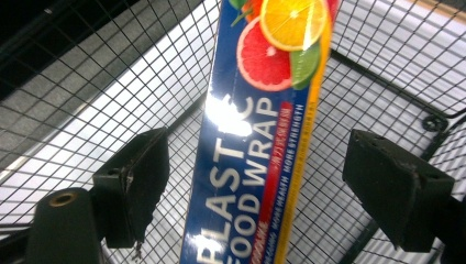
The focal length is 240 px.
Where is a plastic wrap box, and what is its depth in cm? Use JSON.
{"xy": [258, 136], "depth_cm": 10.9}
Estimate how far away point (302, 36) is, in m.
0.10
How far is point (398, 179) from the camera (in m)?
0.07
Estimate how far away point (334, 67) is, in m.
0.26
